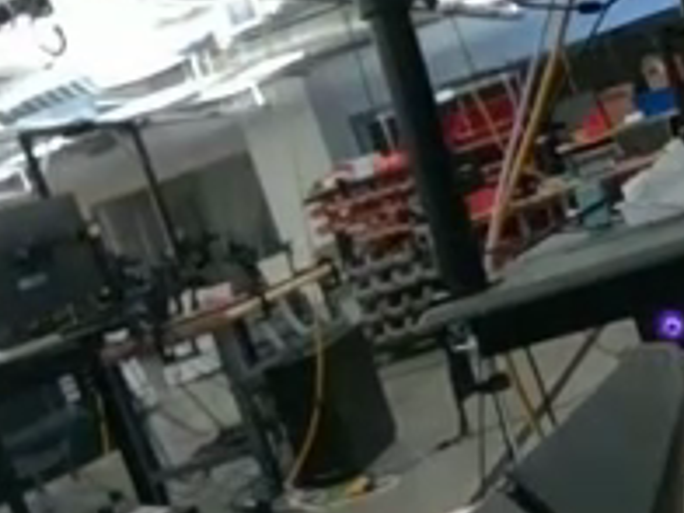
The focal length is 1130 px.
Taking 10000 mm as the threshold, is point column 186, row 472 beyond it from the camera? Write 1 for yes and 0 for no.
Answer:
0
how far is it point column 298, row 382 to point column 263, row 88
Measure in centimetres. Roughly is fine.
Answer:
172 cm
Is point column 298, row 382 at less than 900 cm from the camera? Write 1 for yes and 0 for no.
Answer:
1
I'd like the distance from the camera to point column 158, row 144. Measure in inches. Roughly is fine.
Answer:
210 in
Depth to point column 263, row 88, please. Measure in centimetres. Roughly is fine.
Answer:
541 cm
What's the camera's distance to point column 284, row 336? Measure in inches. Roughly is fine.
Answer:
168 in
